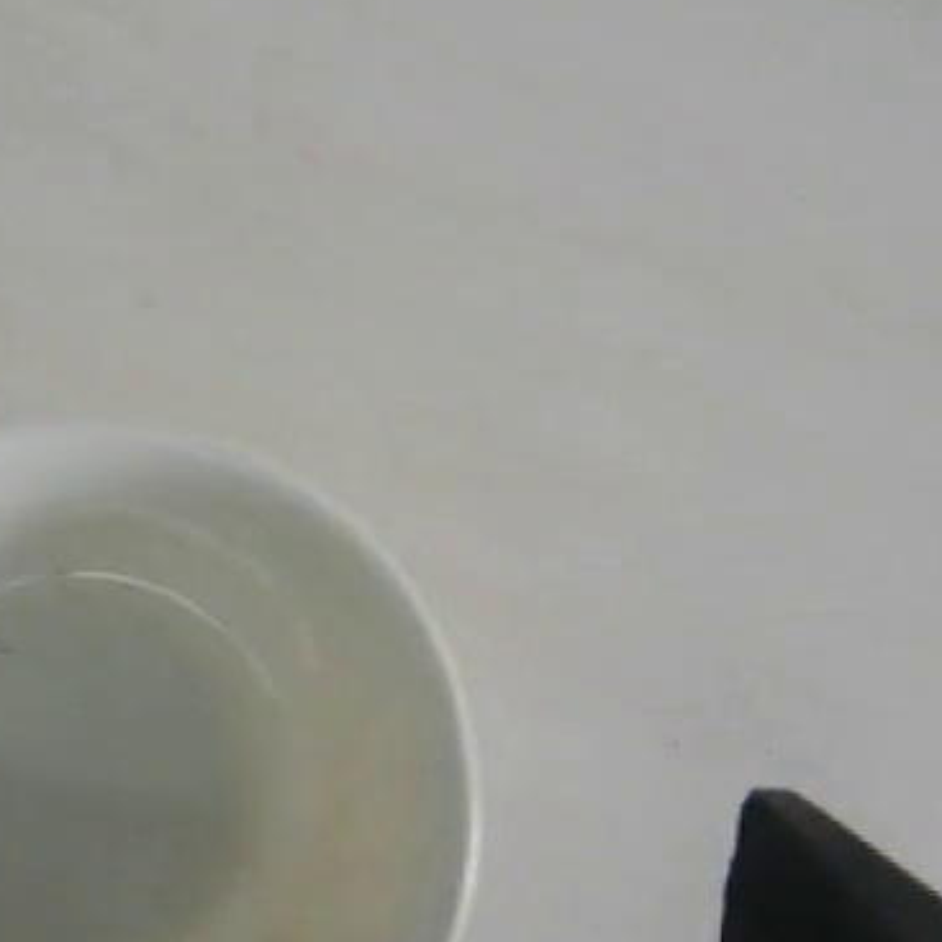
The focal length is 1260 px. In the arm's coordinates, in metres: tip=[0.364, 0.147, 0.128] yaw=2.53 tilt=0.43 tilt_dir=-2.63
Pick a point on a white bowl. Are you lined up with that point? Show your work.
White bowl: at (183, 696)
Spot straight below the gripper: (225, 723)
Offset right in the picture ~ -0.008 m
Offset up in the picture ~ 0.005 m
Picture right, in the arm's axes = (cos(yaw), sin(yaw)) = (cos(2.53), sin(2.53)) = (-0.819, 0.574)
Picture up, in the arm's axes = (-sin(yaw), cos(yaw)) = (-0.574, -0.819)
Move = offset right * picture right + offset up * picture up = -0.008 * (-0.819, 0.574) + 0.005 * (-0.574, -0.819) = (0.004, -0.009) m
Target = tip + move = (0.364, 0.147) + (0.004, -0.009) = (0.368, 0.138) m
Length of the move = sqrt(0.004**2 + (-0.009)**2) = 0.010 m
Lined up (within 0.02 m)? 0.010 < 0.02, so yes
